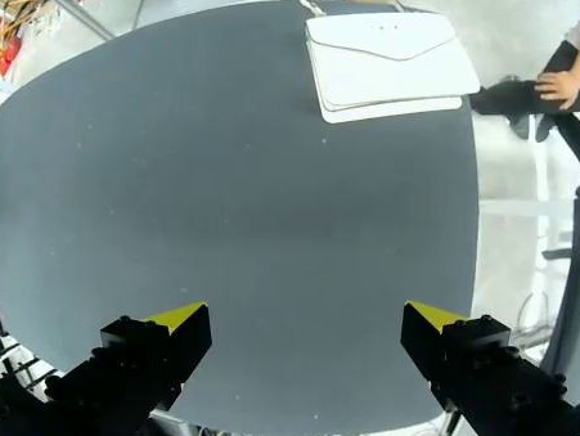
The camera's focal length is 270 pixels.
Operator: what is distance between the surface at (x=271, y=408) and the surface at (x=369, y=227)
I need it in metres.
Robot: 0.314
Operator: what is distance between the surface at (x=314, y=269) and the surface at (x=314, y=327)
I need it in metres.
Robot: 0.080
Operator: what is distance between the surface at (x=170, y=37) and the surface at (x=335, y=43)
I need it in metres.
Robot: 0.270
